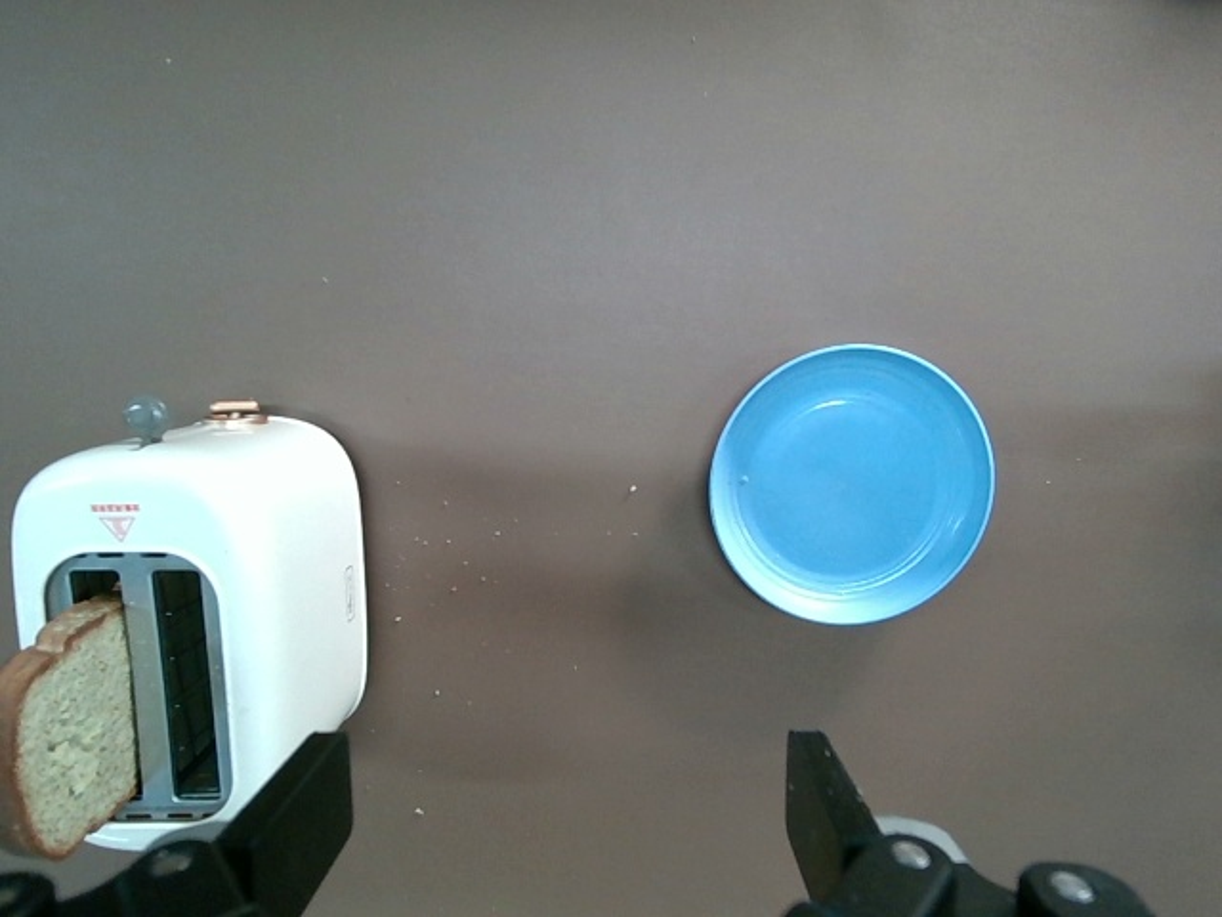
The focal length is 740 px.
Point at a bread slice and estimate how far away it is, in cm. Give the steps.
Location: (73, 726)
Edges: (69, 608), (69, 853)
Apparent size = 853 - 608 = 245 px
Real size ~ 11.4 cm
Distance = focal length * real size / apparent size = 740 * 11.4 / 245 = 34.4 cm
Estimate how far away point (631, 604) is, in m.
0.550
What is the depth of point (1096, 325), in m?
0.523
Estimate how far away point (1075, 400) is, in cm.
53.1
